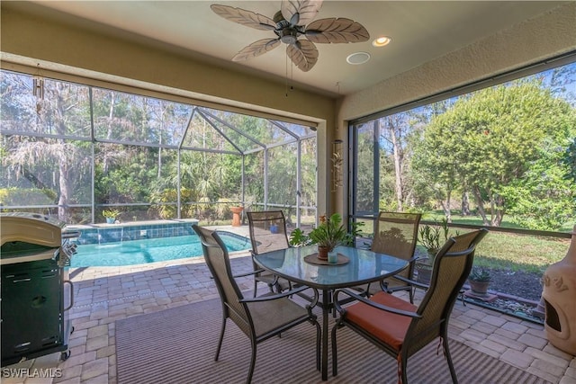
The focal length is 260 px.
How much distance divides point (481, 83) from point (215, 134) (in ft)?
20.8

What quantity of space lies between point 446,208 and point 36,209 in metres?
7.74

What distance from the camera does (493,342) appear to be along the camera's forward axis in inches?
88.2

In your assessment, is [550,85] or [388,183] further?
[388,183]

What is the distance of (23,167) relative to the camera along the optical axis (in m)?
5.15

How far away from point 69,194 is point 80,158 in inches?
34.4

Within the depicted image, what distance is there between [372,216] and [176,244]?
5.36 metres

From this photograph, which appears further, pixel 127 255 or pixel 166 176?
pixel 166 176

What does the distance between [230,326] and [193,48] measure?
119 inches

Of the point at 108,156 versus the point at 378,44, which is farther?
the point at 108,156

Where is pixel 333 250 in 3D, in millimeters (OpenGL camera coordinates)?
(400, -515, -2281)

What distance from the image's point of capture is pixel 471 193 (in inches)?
127

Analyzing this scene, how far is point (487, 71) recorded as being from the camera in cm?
275

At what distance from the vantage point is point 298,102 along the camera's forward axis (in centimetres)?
416

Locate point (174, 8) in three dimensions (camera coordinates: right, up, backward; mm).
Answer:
(-1010, 1628, -2299)

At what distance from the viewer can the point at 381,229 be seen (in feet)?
9.57

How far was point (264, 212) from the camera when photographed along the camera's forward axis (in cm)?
308

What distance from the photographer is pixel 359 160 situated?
4633 mm

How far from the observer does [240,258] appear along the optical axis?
5008 millimetres

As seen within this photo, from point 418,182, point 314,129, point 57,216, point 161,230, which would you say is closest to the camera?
point 418,182

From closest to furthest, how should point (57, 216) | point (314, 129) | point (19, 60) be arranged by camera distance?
point (19, 60) < point (314, 129) < point (57, 216)

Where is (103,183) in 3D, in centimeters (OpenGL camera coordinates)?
(-472, 21, -661)

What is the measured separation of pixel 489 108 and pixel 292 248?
2847 mm
